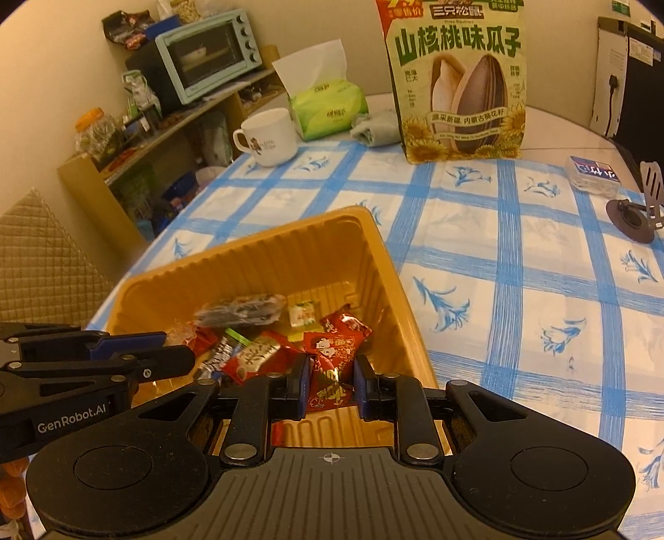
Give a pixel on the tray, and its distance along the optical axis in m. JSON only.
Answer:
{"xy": [386, 266], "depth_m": 0.219}

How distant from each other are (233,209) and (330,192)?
148 mm

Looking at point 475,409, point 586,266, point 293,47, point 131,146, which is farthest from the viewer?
point 293,47

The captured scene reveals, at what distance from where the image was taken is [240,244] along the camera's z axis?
0.273m

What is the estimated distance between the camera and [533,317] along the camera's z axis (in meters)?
0.231

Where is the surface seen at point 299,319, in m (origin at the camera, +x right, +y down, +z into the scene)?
(-0.028, 0.028, 0.270)

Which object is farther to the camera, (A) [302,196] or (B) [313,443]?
(A) [302,196]

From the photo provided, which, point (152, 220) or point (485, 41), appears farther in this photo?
point (152, 220)

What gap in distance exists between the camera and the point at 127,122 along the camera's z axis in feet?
2.336

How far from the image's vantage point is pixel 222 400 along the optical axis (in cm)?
8.2

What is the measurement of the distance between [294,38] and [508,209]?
1.154 meters

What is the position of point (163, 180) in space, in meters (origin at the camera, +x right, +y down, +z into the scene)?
(-0.716, -0.456, 1.131)

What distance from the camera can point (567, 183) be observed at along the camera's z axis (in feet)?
1.074

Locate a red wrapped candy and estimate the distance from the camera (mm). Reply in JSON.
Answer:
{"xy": [330, 369], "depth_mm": 137}

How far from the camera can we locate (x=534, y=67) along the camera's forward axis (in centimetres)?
64.4

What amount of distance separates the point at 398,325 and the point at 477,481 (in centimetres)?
14.4

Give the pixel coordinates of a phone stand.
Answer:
(635, 212)

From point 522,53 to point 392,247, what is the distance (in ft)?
1.060

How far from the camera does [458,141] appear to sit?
376 millimetres

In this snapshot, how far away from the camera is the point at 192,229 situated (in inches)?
16.99
